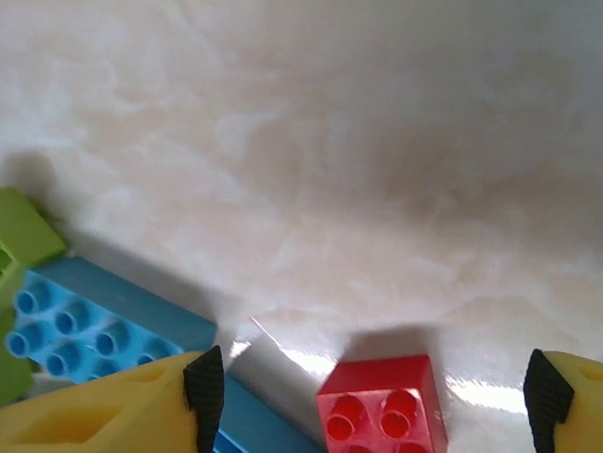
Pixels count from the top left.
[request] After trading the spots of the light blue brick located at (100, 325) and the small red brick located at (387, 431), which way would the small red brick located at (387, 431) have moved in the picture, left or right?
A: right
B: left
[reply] B
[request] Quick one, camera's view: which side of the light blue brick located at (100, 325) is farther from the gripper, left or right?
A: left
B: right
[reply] A
